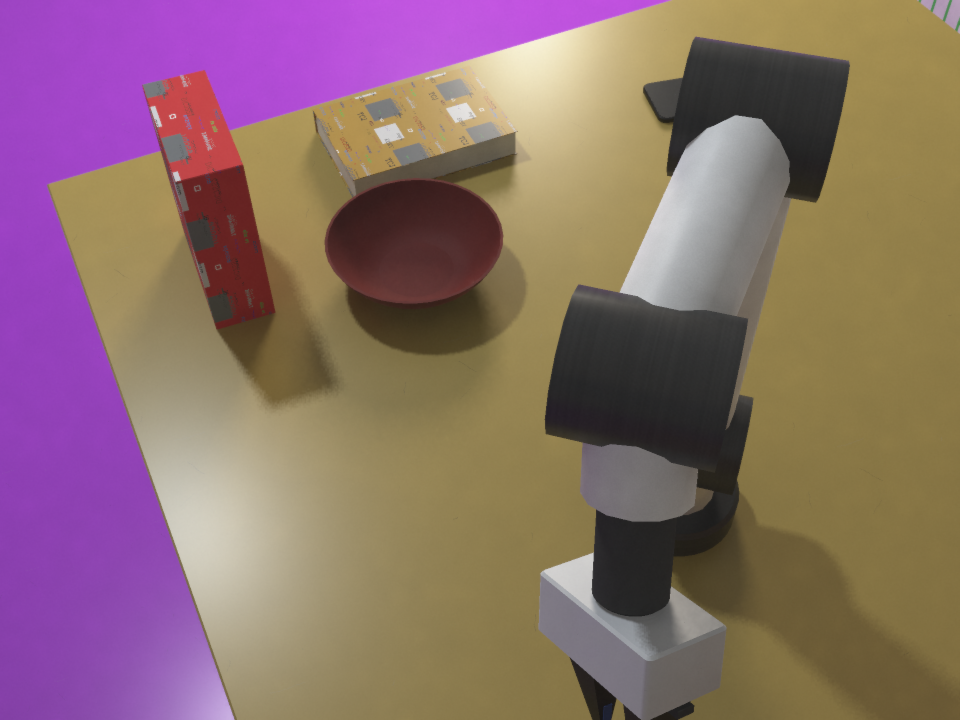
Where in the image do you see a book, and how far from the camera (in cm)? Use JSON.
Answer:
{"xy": [415, 130], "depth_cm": 134.3}

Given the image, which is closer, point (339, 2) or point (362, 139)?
point (362, 139)

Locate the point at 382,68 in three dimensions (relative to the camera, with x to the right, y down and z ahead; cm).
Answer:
(-21.6, -64.5, 255.7)

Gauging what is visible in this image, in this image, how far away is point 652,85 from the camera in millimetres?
1435

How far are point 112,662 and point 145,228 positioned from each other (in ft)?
2.319

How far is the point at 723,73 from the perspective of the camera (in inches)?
26.12

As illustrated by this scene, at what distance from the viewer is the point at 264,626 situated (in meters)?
0.979

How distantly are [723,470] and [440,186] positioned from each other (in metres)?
0.497

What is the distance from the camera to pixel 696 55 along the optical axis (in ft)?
2.201

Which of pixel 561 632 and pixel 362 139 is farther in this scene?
pixel 362 139

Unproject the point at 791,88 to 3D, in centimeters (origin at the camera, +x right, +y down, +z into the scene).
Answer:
(17.7, -15.4, 65.5)

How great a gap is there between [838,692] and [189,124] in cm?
76.5

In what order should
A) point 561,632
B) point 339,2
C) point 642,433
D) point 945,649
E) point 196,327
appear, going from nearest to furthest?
point 642,433 < point 561,632 < point 945,649 < point 196,327 < point 339,2

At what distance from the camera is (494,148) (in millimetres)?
1347

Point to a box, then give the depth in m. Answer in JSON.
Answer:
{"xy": [211, 197], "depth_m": 1.067}

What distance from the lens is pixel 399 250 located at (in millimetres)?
1260

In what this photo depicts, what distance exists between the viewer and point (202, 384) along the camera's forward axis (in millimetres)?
1148

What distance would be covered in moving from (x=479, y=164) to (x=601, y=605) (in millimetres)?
786

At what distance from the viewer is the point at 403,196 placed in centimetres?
126.9
